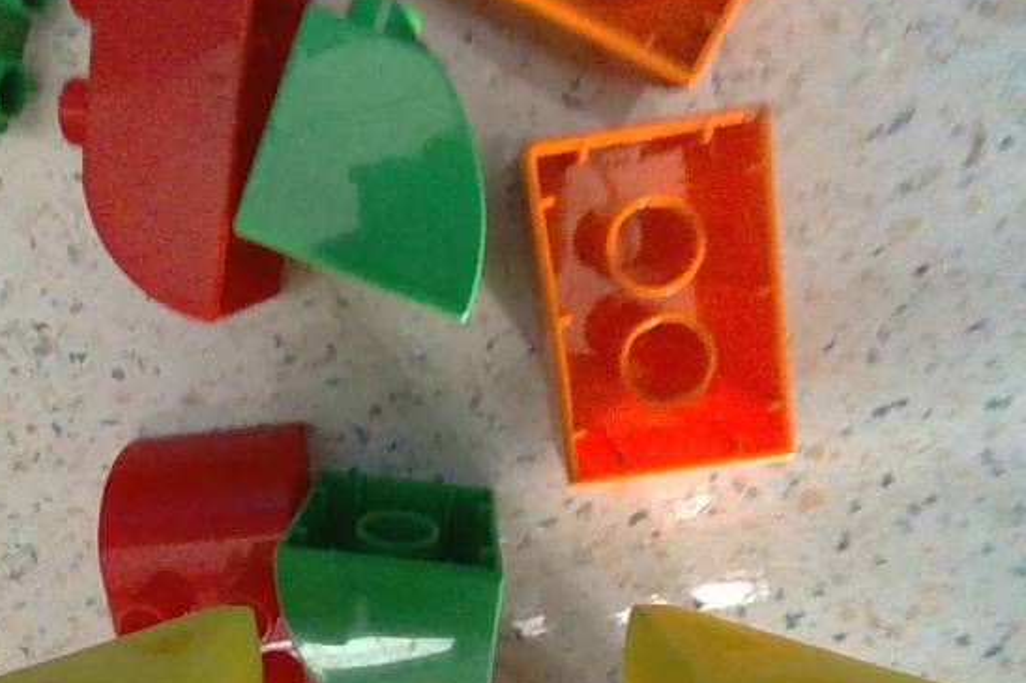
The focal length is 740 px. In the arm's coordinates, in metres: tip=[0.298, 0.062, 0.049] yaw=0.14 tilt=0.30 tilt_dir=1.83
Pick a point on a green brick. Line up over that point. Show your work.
Green brick: pixel (390, 616)
Spot straight below the gripper: (442, 612)
Offset right in the picture ≈ -0.007 m
Offset up in the picture ≈ -0.001 m
Picture right, in the arm's axes = (cos(yaw), sin(yaw)) = (cos(0.14), sin(0.14)) = (0.990, 0.140)
Picture up, in the arm's axes = (-sin(yaw), cos(yaw)) = (-0.140, 0.990)
Move = offset right × picture right + offset up × picture up = -0.007 × (0.990, 0.140) + (-0.001) × (-0.140, 0.990) = (-0.007, -0.002) m
Goal = tip + move = (0.298, 0.062) + (-0.007, -0.002) = (0.291, 0.060) m
Distance to move = √((-0.007)² + (-0.002)²) = 0.007 m
Lined up to begin with (within 0.02 m)? 0.007 < 0.02, so yes
